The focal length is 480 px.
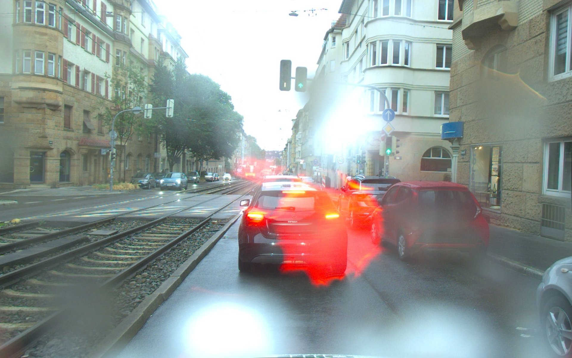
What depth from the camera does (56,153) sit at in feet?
115

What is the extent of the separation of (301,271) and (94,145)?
124 feet

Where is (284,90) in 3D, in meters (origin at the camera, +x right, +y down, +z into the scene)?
(-0.26, -3.67, 21.70)

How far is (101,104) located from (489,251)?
112 feet

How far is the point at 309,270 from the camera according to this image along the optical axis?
741 cm

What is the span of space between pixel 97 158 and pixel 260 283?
40.6 m

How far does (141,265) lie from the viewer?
8.11 m

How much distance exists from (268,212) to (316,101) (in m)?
66.5

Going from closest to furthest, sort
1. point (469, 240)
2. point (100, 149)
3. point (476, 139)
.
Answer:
point (469, 240) → point (476, 139) → point (100, 149)

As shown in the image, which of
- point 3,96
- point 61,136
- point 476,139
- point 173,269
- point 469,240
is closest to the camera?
point 173,269

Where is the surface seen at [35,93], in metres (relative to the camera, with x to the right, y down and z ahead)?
(-17.57, -5.37, 33.06)

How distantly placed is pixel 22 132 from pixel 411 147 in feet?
89.7

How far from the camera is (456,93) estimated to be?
18822mm

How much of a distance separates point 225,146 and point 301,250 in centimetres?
7110

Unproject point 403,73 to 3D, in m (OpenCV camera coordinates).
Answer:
(7.90, -6.87, 33.69)

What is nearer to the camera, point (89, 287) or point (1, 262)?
point (89, 287)

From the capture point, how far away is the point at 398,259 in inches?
354

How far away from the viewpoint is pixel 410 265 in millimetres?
8653

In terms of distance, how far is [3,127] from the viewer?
33456 mm

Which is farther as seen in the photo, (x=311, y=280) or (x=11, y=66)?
(x=11, y=66)

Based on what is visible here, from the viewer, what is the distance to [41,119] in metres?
33.5

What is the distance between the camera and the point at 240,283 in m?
7.15
